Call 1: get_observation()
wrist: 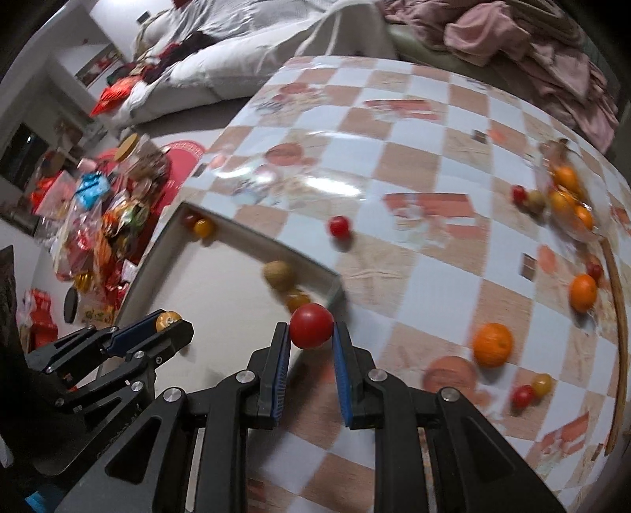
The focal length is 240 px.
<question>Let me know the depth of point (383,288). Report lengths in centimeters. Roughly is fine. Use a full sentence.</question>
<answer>Point (383,288) appears at a camera distance of 20 centimetres.</answer>
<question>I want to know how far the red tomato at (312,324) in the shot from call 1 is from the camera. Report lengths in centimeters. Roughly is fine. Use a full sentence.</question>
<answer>Measured from the camera, the red tomato at (312,324) in the shot from call 1 is 11 centimetres away.</answer>
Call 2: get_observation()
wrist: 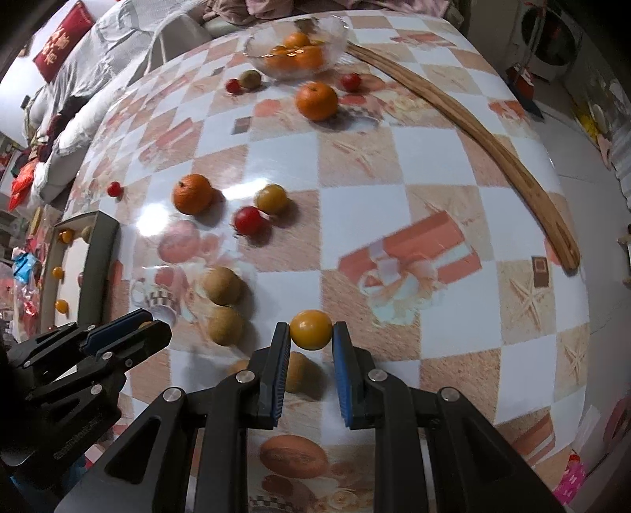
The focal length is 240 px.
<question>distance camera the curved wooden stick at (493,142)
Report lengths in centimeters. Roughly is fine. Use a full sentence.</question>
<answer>In camera coordinates, the curved wooden stick at (493,142) has a depth of 15 centimetres.</answer>
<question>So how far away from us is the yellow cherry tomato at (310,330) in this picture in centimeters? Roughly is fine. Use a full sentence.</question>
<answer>The camera depth at the yellow cherry tomato at (310,330) is 11 centimetres.</answer>
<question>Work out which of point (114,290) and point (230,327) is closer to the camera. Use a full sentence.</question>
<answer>When point (114,290) and point (230,327) are compared by distance to the camera, the closer is point (230,327).</answer>
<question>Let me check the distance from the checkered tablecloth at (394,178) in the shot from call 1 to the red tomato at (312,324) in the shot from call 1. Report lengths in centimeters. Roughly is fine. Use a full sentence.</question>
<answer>As the crow flies, the checkered tablecloth at (394,178) in the shot from call 1 to the red tomato at (312,324) in the shot from call 1 is 19 centimetres.</answer>
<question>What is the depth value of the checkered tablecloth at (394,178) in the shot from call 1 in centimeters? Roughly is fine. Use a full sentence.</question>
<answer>The checkered tablecloth at (394,178) in the shot from call 1 appears at a camera distance of 23 centimetres.</answer>
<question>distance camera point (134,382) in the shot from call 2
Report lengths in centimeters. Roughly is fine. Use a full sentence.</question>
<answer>The range from the camera to point (134,382) in the shot from call 2 is 18 centimetres.</answer>
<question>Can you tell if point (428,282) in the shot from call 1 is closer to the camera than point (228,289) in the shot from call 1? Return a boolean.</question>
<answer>true</answer>
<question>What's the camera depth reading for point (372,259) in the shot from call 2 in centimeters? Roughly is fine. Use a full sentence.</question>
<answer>The distance between the lens and point (372,259) in the shot from call 2 is 16 centimetres.</answer>
